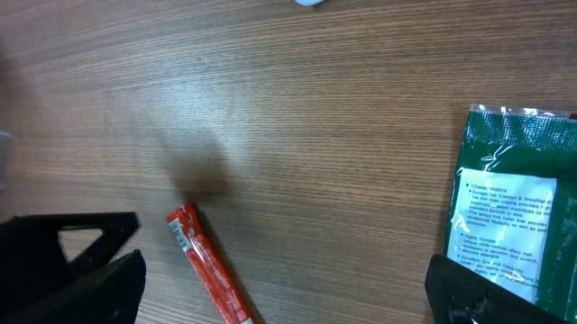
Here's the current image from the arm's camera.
Advance the TCP 0.1 metres along its approach direction: would it remain short of the red packet at (183,219)? Answer yes or no.
=> Yes
left/right distance from the fingertips to the red packet at (183,219)
=> Left: 0.099 metres
